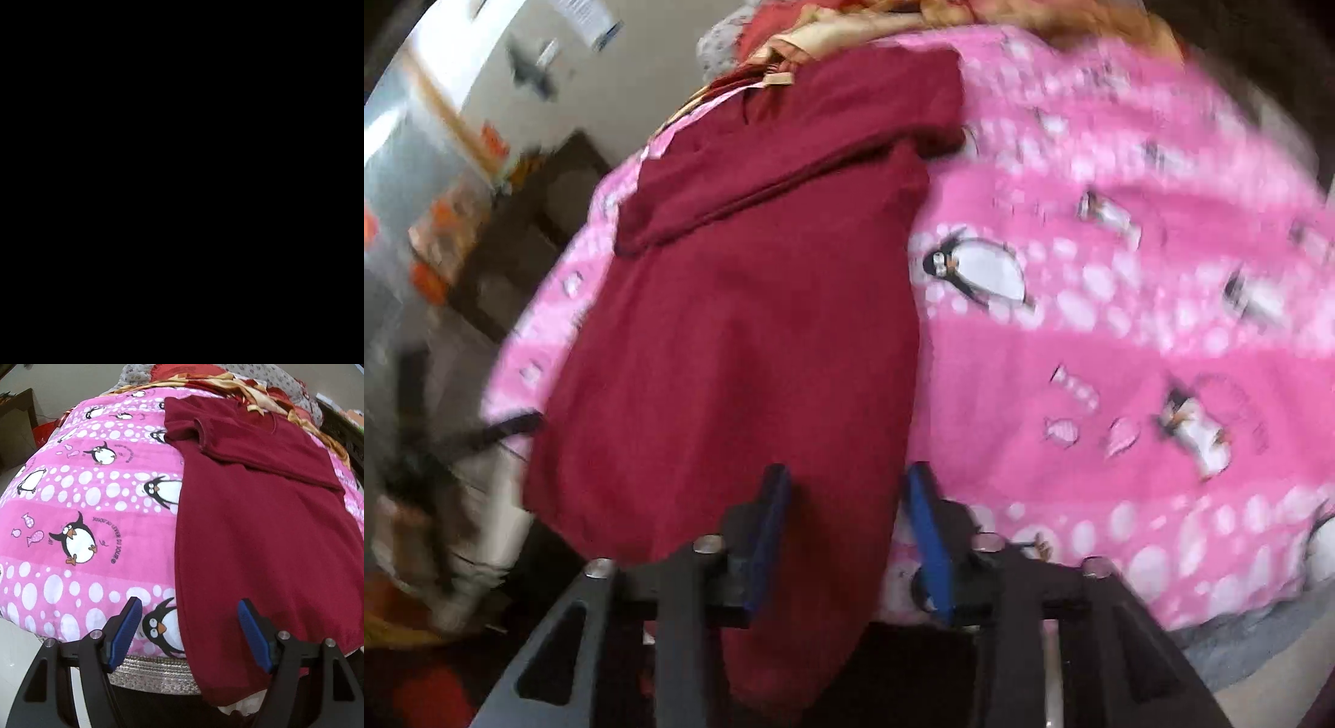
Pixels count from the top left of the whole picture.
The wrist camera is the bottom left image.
Along the camera's viewing axis, point (290, 579) is 14.0 centimetres out.
Along the camera's viewing axis, point (121, 560) is 14.2 centimetres out.
Along the camera's viewing axis, the penguin blanket at (89, 498) is 16.6 centimetres out.
